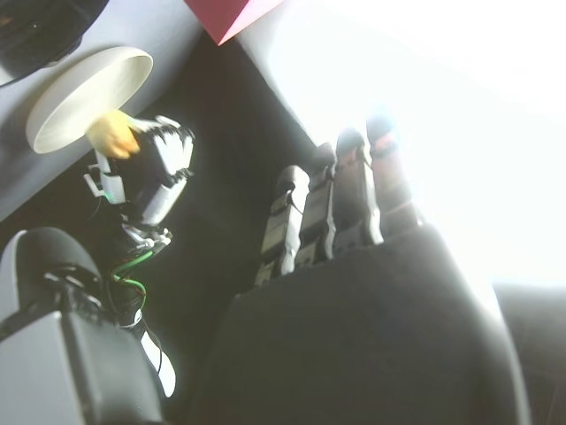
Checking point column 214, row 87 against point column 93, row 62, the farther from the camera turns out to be point column 214, row 87.
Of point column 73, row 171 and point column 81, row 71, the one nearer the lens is point column 81, row 71.
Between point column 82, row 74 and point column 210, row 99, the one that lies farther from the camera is point column 210, row 99.
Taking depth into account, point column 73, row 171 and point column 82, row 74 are 47.5 centimetres apart.
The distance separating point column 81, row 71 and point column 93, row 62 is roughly 1.6 centimetres.
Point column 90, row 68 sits 30.5 centimetres from the camera.
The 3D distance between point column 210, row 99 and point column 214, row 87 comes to 3.1 centimetres.
